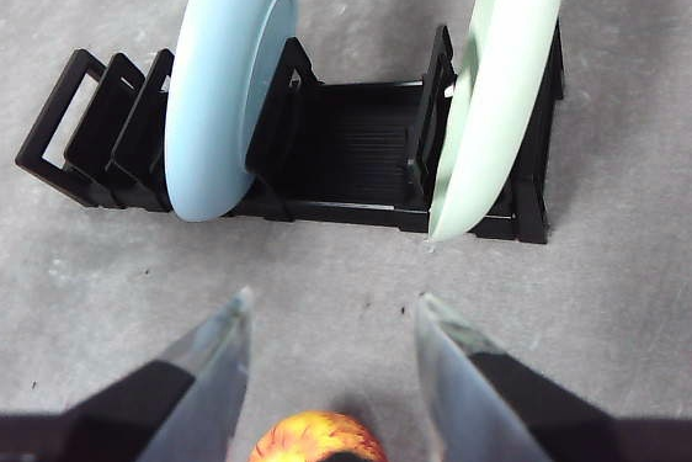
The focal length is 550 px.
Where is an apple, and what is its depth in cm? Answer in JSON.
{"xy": [304, 437], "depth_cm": 27.0}
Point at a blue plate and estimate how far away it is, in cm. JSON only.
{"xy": [241, 11], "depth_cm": 27.9}
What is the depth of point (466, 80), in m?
0.38
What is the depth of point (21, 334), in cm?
46.8
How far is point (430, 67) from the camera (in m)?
0.34
